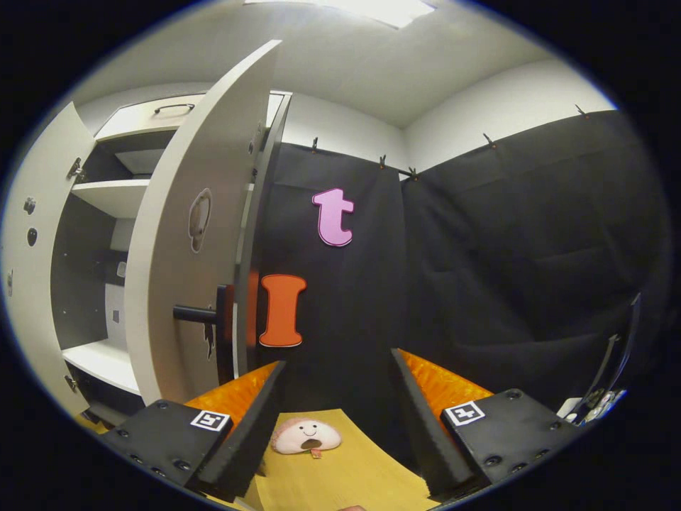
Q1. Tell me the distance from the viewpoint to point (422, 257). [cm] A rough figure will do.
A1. 102 cm

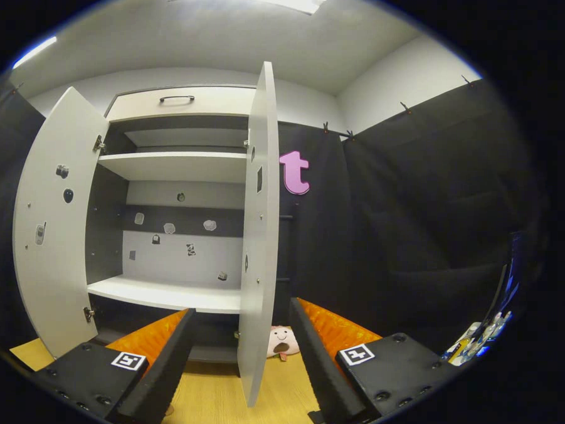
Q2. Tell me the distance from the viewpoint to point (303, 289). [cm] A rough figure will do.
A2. 111 cm

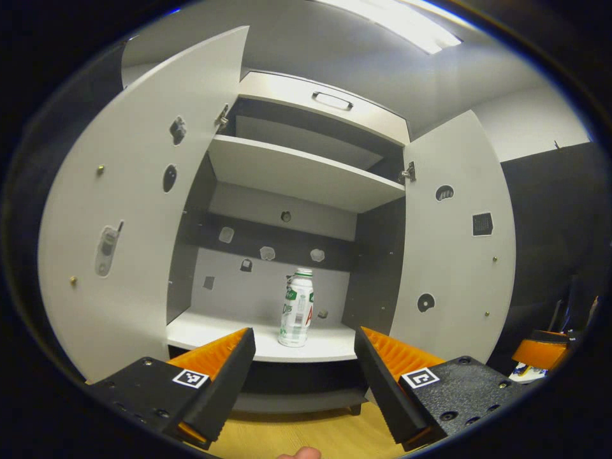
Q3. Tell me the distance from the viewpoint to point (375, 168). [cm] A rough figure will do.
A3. 62 cm

